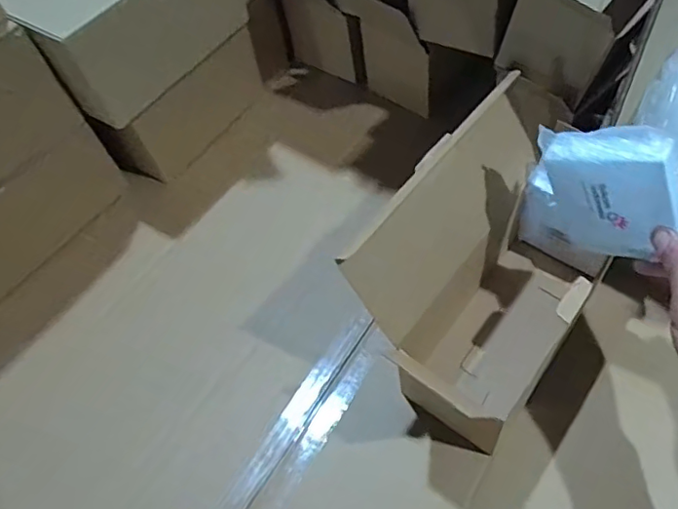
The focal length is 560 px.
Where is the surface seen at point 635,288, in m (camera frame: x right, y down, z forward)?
(0.280, 0.032, 0.487)

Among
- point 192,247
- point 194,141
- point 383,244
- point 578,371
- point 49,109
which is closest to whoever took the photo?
point 383,244

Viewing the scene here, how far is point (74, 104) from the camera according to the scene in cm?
53.0

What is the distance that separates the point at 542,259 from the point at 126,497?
39.5cm

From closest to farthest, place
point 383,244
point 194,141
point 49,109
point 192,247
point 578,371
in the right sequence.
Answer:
point 383,244 < point 578,371 < point 49,109 < point 192,247 < point 194,141

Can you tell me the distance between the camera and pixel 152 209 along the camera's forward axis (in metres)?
0.644

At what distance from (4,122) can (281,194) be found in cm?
22.9

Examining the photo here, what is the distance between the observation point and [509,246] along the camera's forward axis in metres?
0.524

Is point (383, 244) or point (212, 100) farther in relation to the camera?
point (212, 100)

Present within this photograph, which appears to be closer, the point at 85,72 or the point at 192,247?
the point at 85,72

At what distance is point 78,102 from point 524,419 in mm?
466

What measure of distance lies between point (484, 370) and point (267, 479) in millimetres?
192

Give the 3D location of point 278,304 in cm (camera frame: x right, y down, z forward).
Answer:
(-4.9, 4.4, 53.3)

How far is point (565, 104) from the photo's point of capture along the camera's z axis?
0.490 m

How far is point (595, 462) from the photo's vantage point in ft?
1.365

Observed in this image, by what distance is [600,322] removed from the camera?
478 mm

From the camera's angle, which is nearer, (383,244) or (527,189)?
(383,244)

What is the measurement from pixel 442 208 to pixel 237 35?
342mm

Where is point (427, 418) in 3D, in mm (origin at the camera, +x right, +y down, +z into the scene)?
(75, 133, 457)

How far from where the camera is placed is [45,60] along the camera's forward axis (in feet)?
1.592

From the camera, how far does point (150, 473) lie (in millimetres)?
468

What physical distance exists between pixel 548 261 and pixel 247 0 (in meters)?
0.405

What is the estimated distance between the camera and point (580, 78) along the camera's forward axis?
45.7 cm
